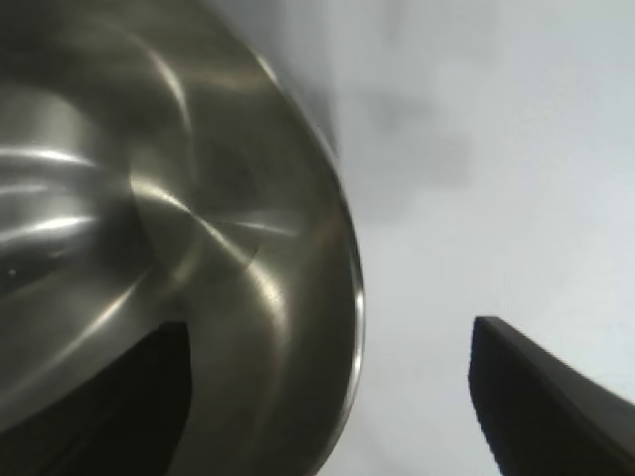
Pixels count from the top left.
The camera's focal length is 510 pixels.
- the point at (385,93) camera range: 21.5 cm
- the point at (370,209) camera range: 22.6 cm
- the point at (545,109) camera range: 20.1 cm
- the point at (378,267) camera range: 23.0 cm
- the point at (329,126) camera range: 22.2 cm
